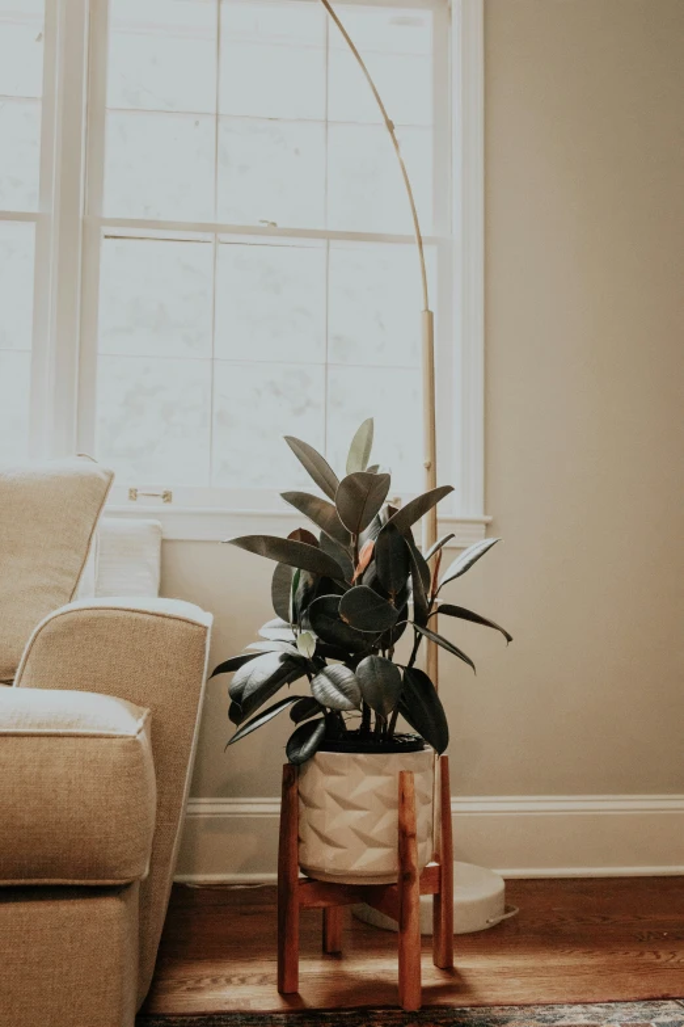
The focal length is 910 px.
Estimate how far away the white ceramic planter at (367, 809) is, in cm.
157.8
